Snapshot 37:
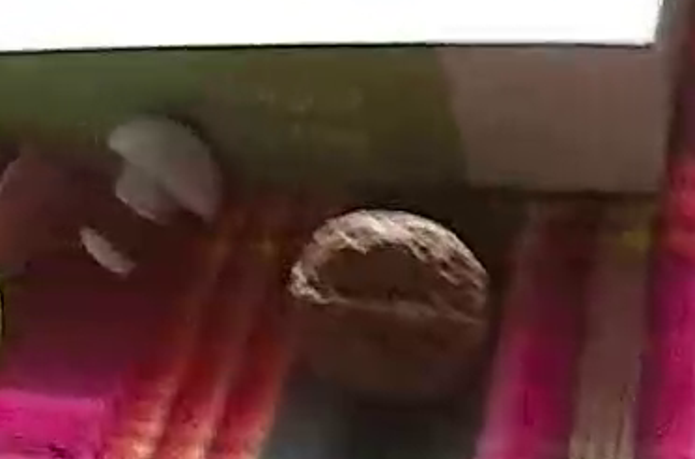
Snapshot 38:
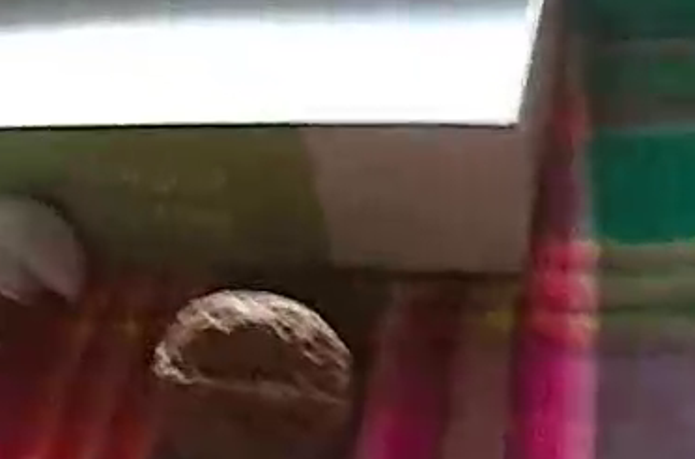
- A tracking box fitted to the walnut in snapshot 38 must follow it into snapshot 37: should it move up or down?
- up
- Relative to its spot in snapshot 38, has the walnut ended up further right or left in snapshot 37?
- right
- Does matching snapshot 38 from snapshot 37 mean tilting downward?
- no
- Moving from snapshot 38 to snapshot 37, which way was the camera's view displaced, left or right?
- left
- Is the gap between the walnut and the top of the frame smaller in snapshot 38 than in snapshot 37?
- no
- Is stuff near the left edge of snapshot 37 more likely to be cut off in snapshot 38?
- yes
